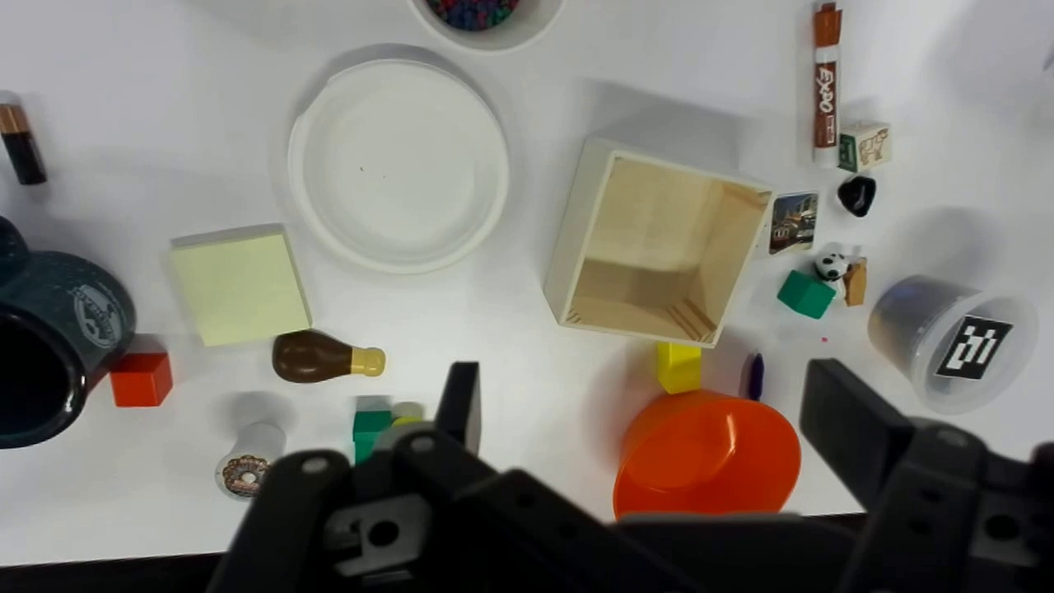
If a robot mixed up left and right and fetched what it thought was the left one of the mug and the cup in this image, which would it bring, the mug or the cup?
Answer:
The cup
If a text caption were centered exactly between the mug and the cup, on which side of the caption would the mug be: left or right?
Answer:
Left
